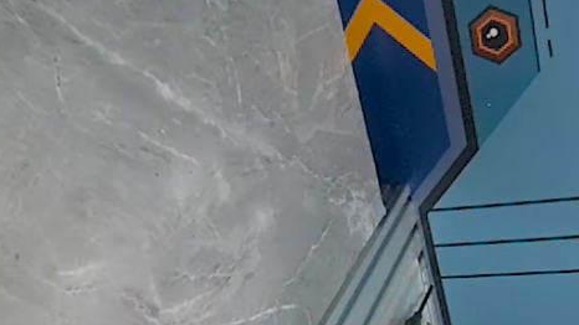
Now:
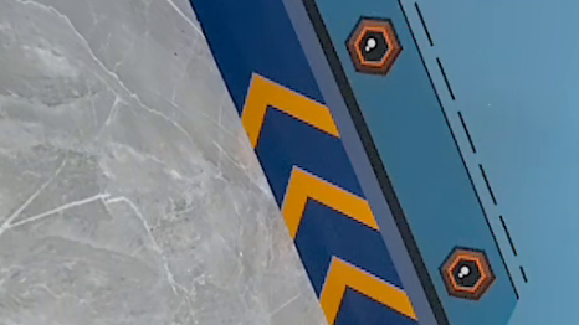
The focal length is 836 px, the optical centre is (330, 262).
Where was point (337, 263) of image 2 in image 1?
out of view
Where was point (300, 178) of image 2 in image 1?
out of view
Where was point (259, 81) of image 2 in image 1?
out of view
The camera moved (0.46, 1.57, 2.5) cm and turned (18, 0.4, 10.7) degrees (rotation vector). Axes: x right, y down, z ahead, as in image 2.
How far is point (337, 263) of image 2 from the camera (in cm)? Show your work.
Match in image 1: out of view, so can't triangulate
Depth by eye ≈ 75.2 cm
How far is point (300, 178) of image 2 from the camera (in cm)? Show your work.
Match in image 1: out of view, so can't triangulate
Depth by eye ≈ 73.8 cm
